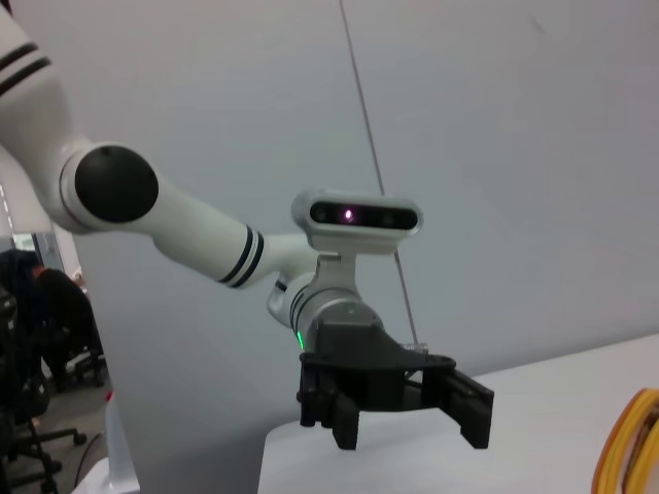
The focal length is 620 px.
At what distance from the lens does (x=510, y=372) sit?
0.815 meters

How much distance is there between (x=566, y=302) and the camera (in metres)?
0.845

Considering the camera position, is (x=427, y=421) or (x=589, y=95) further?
(x=589, y=95)

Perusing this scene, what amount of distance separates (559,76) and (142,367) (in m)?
0.659

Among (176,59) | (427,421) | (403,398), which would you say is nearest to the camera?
(403,398)

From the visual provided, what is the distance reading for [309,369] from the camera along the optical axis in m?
0.402

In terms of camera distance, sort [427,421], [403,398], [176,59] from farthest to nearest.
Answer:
[176,59], [427,421], [403,398]

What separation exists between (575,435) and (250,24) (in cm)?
60.0

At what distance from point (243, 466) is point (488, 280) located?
409mm

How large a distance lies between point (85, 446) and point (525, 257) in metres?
2.586

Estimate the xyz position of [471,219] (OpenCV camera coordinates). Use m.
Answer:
(0.178, -0.038, 0.828)

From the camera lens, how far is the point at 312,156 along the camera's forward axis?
807 mm

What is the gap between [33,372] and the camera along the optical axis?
2975mm

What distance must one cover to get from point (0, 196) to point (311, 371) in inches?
126.15

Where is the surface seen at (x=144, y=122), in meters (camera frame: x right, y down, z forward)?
(-0.242, -0.159, 0.792)

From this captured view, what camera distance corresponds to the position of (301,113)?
31.56 inches

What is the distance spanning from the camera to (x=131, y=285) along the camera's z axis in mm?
799

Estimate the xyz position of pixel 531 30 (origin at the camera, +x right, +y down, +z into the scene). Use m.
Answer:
(0.251, -0.281, 0.809)

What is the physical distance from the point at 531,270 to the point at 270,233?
35.2cm

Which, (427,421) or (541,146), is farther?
(541,146)

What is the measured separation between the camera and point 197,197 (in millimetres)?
804

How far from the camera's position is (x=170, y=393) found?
81.5 cm

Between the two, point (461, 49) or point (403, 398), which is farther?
point (461, 49)
